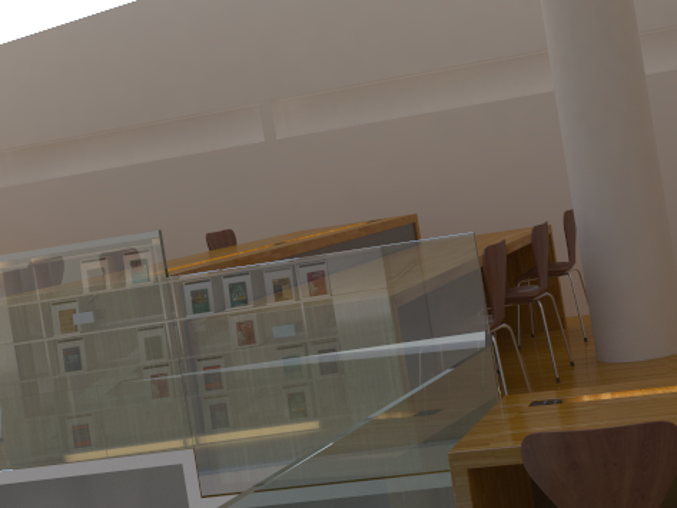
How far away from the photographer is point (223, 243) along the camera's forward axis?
750cm

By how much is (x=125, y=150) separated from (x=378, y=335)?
5005 millimetres

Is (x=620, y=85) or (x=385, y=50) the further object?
(x=385, y=50)

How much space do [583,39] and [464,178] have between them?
7.45 feet

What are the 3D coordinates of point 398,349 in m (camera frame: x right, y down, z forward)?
(0.20, 0.32, 4.24)

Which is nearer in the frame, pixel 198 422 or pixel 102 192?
pixel 198 422

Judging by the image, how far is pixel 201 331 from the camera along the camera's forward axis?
4.42 m

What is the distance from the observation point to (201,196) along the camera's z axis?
334 inches

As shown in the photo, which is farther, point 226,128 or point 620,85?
point 226,128

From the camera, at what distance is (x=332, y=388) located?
4.31 metres

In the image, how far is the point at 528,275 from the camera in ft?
22.0

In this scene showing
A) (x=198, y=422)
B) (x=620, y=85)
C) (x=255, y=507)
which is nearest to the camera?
(x=255, y=507)

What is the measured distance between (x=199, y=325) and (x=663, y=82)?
4.06 meters

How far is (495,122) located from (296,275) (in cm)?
375

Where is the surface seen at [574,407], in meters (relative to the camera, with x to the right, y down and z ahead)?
(0.70, 0.45, 3.77)

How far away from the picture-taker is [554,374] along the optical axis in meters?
5.78

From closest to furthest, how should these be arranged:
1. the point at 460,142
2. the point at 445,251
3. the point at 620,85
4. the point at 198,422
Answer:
the point at 445,251 → the point at 198,422 → the point at 620,85 → the point at 460,142

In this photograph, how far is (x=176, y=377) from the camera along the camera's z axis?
4.46 meters

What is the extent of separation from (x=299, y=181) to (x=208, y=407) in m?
3.95

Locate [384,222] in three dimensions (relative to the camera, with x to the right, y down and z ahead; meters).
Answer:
(0.25, -0.17, 6.84)

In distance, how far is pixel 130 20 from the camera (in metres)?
8.54

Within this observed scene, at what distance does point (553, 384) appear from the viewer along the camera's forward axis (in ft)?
18.1

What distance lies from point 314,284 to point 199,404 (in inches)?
23.4
